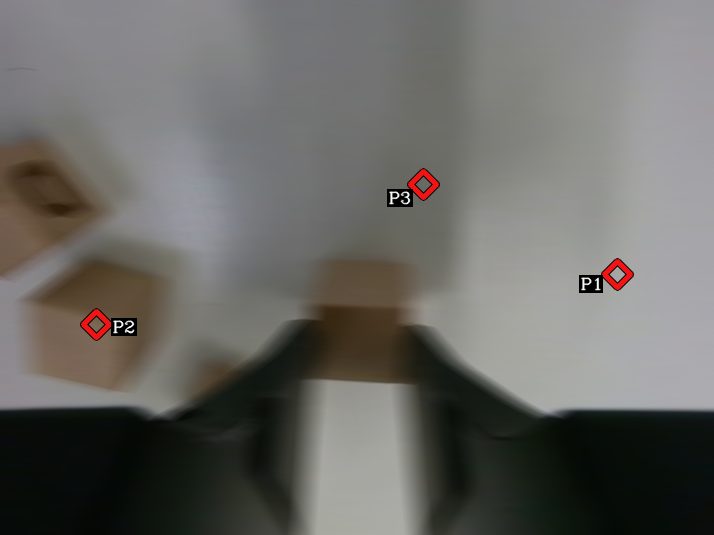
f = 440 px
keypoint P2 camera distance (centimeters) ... 13.3
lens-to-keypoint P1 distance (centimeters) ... 15.6
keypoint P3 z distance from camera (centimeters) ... 14.3
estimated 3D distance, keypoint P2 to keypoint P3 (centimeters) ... 11.1
